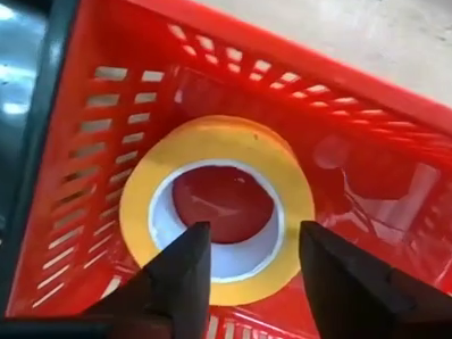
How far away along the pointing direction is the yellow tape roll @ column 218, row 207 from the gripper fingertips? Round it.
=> approximately 3 centimeters
